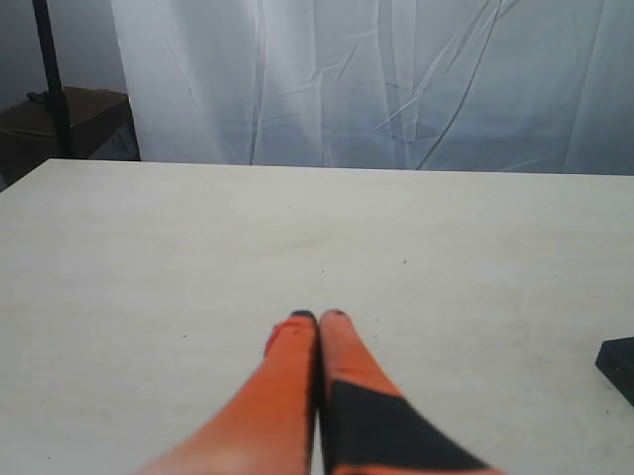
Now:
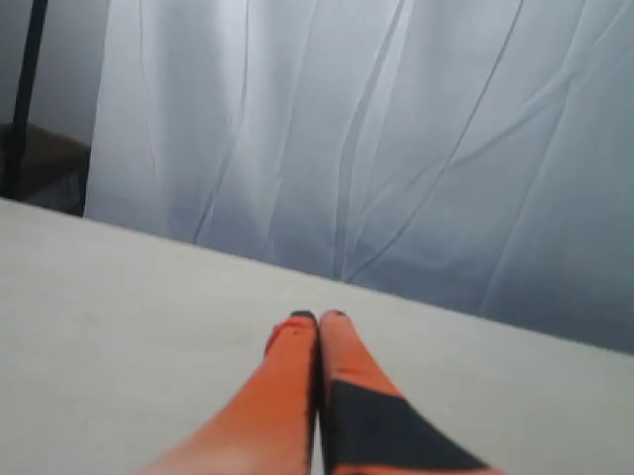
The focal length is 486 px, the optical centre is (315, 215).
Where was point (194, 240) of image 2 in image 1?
[250, 162]
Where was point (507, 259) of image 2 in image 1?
[588, 105]
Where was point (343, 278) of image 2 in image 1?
[409, 167]
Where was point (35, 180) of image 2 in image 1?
[88, 139]
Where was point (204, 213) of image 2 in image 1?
[252, 132]
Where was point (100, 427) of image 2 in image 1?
[195, 334]
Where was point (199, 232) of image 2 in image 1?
[254, 153]
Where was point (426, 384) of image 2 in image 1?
[516, 245]
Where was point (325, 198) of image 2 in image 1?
[371, 86]
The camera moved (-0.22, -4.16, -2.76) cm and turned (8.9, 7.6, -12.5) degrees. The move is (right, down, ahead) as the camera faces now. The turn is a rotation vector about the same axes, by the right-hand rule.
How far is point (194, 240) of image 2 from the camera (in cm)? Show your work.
Match in image 1: (250, 162)
Lens distortion: small
With the camera's turn undone = (250, 162) rotated by (-8.9, -7.6, 12.5) degrees = (189, 217)
Shift in y = 217 - 240 = -23 px
Pixels from centre = 217 - 215 = 2 px
Depth = (focal length * move down - pixels from centre * move ahead) / shift = (486 * (-4.16) - 2 * (-2.76)) / (-23) = (-2021.76 - (-5.52)) / (-23) = -2016.24 / (-23) = 87.7 cm
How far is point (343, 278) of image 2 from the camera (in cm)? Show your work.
Match in image 1: (409, 167)
Lens distortion: small
With the camera's turn undone = (409, 167) rotated by (-8.9, -7.6, 12.5) degrees = (344, 257)
Shift in y = 257 - 278 = -21 px
Pixels from centre = 257 - 215 = 42 px
Depth = (focal length * move down - pixels from centre * move ahead) / shift = (486 * (-4.16) - 42 * (-2.76)) / (-21) = (-2021.76 - (-115.92)) / (-21) = -1905.84 / (-21) = 90.8 cm
